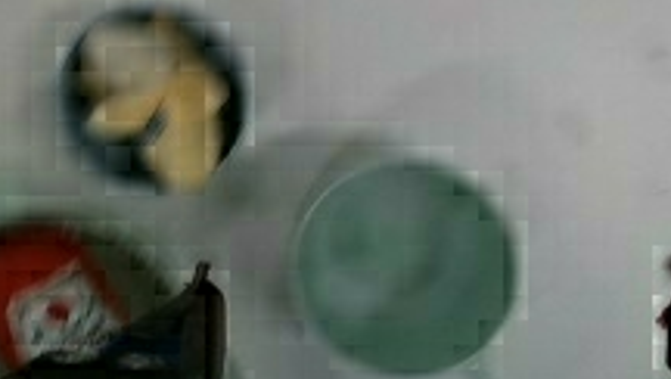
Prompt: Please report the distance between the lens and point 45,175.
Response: Its depth is about 0.55 m.

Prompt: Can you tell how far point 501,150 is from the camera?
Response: It's roughly 0.57 m from the lens.

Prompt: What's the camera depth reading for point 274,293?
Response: I'd say 0.56 m.

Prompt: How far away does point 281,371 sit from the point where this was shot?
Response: About 0.56 m.

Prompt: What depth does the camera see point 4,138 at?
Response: 0.55 m, roughly.

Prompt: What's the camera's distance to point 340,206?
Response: Roughly 0.56 m from the viewpoint.

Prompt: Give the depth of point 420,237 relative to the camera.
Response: Around 0.56 m.

